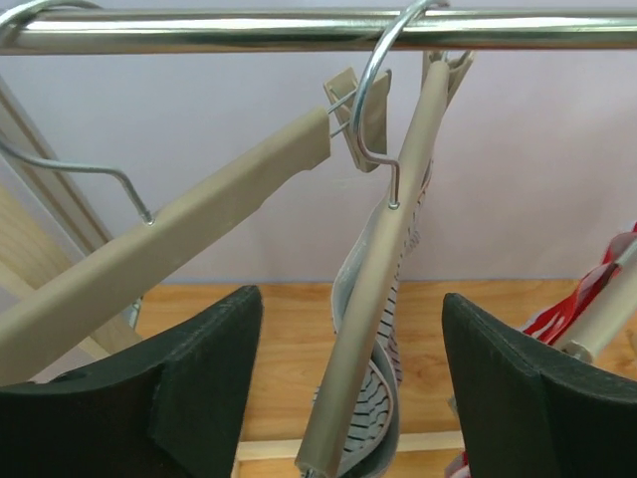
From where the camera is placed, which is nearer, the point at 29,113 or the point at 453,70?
the point at 453,70

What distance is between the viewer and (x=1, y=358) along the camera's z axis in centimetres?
14.3

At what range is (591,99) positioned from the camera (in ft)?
1.35

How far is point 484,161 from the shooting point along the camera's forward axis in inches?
19.05

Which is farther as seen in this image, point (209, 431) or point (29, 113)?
point (29, 113)

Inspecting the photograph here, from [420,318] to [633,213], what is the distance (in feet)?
1.08

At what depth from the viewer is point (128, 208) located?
564 millimetres

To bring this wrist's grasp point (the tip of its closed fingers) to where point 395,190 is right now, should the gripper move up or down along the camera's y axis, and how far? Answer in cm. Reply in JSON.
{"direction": "up", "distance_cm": 3.9}

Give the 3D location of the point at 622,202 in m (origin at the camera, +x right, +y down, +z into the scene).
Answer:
(0.399, -0.048, 0.534)

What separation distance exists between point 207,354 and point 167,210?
82 mm

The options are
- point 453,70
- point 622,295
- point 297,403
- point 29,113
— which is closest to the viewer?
point 622,295

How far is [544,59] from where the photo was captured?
381 mm

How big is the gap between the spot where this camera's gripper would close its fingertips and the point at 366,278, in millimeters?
10

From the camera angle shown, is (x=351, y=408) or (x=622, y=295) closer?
(x=351, y=408)

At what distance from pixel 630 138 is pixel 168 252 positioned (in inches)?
19.80

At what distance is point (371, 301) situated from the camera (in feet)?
0.48

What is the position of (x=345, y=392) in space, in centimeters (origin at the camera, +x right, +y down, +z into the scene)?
(0.8, 4.7, 13.0)

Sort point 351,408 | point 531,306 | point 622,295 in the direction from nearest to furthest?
point 351,408 → point 622,295 → point 531,306

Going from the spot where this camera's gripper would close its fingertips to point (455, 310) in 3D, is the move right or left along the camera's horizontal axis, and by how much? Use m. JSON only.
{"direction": "right", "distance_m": 0.030}

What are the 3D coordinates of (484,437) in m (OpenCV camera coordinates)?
(0.038, 0.045, 0.095)

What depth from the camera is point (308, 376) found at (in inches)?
24.05

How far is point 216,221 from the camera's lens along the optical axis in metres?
0.18

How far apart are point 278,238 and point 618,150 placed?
43.5cm

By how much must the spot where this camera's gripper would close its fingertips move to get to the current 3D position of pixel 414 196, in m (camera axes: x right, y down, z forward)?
(0.029, -0.037, 0.022)

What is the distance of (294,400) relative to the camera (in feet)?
1.95

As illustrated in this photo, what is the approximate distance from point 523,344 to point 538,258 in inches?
24.66

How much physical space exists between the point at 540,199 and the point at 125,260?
519 millimetres
